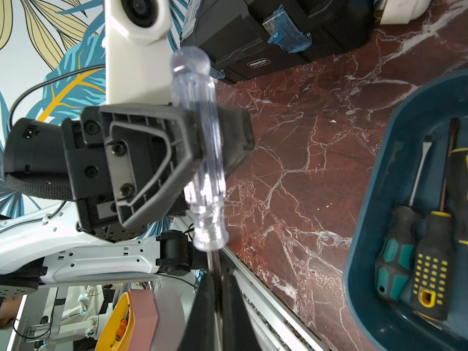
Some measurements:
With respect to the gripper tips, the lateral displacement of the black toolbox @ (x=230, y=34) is 1.1 cm right.
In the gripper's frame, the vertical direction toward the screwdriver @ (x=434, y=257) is down.
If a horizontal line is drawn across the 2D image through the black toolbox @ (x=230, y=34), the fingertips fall below it.
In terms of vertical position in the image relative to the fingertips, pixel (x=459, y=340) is further down.
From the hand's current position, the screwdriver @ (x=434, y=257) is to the right.
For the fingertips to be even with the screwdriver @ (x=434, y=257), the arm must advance 7.5 cm.
